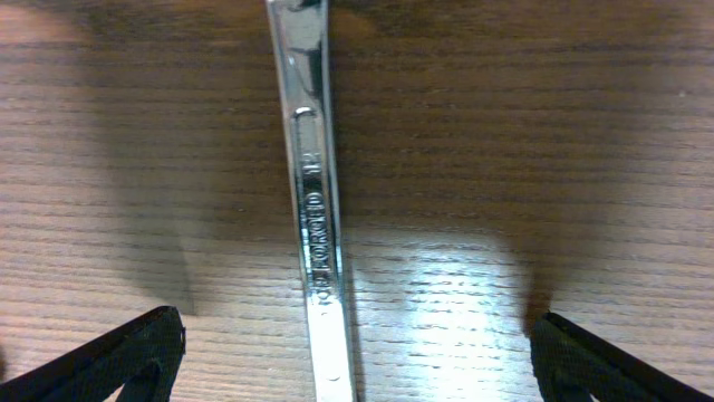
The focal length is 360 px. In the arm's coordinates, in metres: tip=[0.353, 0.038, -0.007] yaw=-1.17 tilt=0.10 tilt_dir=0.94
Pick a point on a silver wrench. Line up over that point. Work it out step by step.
Silver wrench: at (298, 16)
Going straight down, the gripper lands at: (357, 319)
Error right in the picture ≈ -0.012 m
Error up in the picture ≈ 0.075 m
Picture right, in the arm's axes = (cos(yaw), sin(yaw)) = (cos(-1.17), sin(-1.17)) = (0.390, -0.921)
Picture up, in the arm's axes = (-sin(yaw), cos(yaw)) = (0.921, 0.390)
Move = error right × picture right + error up × picture up = -0.012 × (0.390, -0.921) + 0.075 × (0.921, 0.390) = (0.064, 0.040) m
New position = tip + move = (0.353, 0.038) + (0.064, 0.040) = (0.417, 0.078) m
Distance to move = √(0.064² + 0.040²) = 0.075 m
Lined up before moving (within 0.02 m)? 0.075 ≥ 0.02, so no
